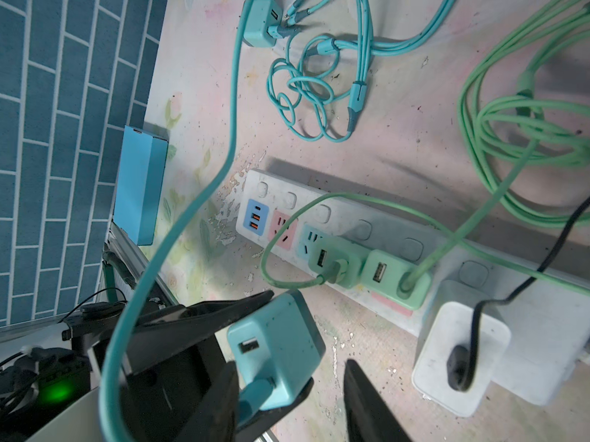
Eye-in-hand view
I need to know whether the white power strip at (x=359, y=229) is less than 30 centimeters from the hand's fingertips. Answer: Yes.
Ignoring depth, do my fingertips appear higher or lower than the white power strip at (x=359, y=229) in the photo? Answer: Lower.
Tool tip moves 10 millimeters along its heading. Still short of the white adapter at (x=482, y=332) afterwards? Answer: Yes.
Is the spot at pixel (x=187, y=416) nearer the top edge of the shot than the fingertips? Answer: No.
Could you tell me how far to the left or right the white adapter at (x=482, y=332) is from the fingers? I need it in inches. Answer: Right by 4.0 inches.
